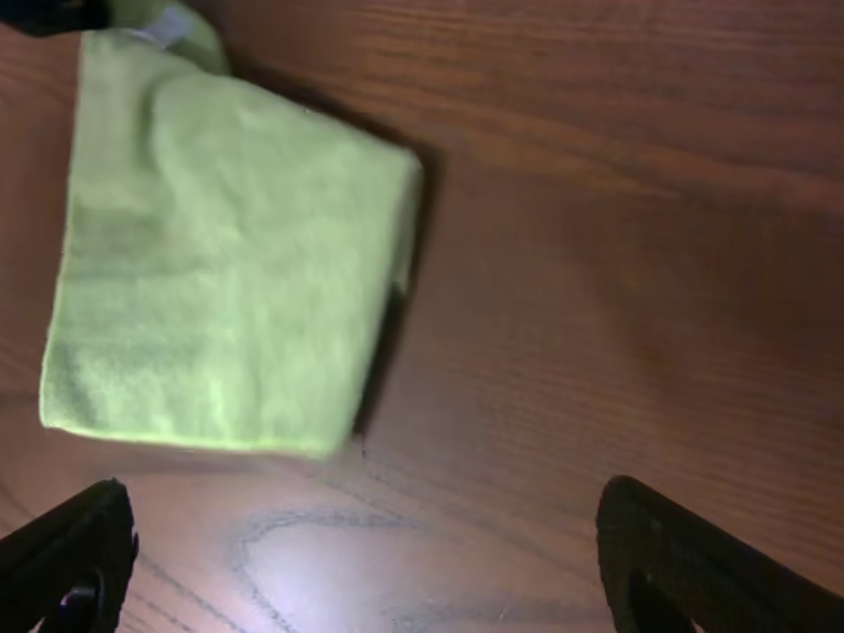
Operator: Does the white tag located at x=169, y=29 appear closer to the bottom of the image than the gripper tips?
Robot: No.
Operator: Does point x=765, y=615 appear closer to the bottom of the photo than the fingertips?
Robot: Yes.
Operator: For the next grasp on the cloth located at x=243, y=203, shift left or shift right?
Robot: Easy: left.
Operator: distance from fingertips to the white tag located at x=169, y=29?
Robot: The white tag located at x=169, y=29 is 34.9 cm away.
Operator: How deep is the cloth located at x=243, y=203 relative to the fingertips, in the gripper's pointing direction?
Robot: 22.2 cm or so.
